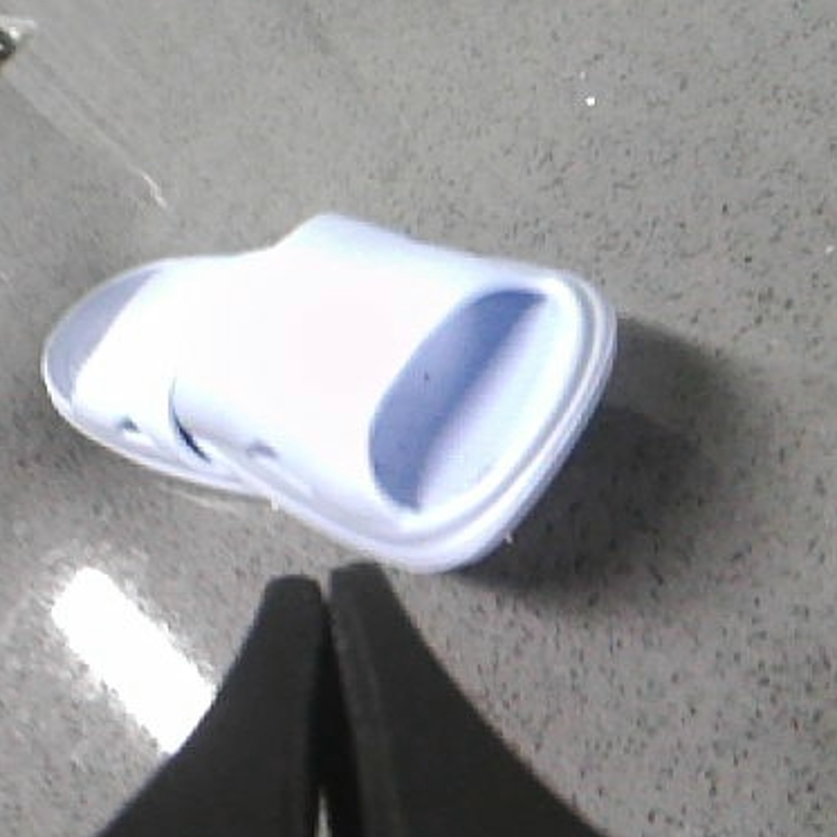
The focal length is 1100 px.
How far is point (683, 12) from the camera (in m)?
0.440
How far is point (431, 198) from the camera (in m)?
0.460
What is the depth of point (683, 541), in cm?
30.9
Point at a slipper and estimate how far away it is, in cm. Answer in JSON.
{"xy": [369, 378], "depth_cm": 28.5}
